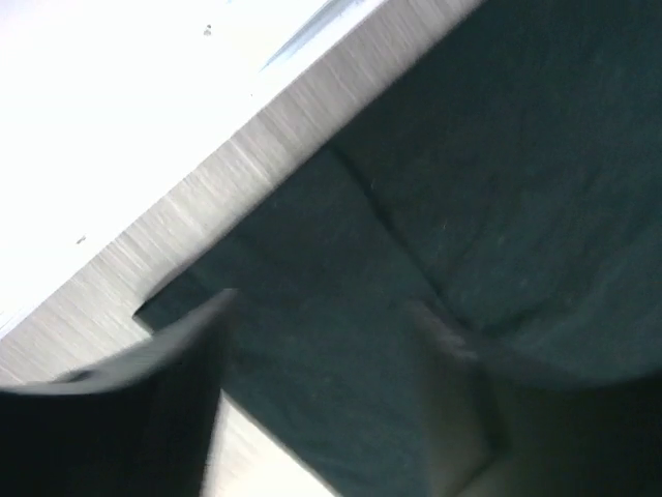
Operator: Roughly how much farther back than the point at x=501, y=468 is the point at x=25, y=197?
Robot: about 0.145 meters
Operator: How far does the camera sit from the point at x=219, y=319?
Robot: about 0.119 meters
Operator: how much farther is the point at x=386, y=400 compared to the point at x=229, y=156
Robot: about 0.050 meters
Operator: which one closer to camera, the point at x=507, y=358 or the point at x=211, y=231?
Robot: the point at x=507, y=358
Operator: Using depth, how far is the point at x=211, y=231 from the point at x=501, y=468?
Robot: about 0.177 meters
